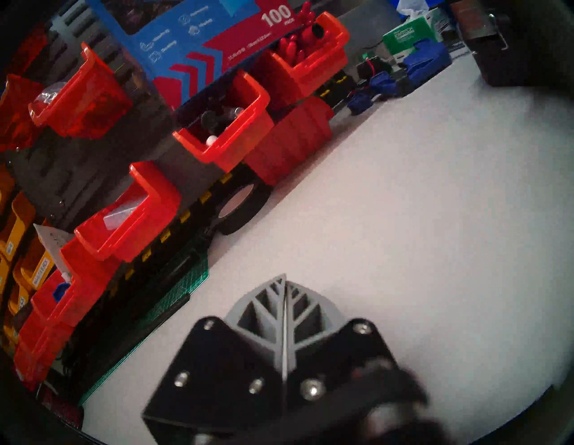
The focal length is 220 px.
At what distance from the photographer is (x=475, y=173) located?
11.8cm

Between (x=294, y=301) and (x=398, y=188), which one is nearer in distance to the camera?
(x=294, y=301)

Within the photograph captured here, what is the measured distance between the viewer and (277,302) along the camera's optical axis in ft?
0.322

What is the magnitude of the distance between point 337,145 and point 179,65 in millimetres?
221

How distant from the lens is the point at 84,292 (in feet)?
0.717

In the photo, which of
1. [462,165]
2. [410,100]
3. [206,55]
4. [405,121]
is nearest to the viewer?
[462,165]

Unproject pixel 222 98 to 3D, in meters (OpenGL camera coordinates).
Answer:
(-0.082, 0.161, -0.267)

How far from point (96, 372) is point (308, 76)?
537 millimetres

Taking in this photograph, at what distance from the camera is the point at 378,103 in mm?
328

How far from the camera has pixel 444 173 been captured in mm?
137

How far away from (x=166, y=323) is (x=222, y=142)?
228 mm

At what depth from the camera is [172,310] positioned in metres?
0.261

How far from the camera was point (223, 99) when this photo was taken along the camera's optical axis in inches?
10.52

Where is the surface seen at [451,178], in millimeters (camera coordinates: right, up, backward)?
(108, 30, -130)

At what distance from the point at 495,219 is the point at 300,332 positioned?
4.23 inches

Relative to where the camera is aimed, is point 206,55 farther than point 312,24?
No

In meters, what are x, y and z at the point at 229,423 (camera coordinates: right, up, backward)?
(-0.013, -0.047, -0.043)

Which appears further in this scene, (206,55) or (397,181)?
(206,55)

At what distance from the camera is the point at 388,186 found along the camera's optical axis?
168 mm

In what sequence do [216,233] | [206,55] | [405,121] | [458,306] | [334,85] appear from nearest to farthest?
[458,306] → [206,55] → [405,121] → [216,233] → [334,85]

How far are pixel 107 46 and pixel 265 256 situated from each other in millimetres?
445

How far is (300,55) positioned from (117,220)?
291mm

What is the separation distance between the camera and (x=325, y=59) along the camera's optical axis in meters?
0.236
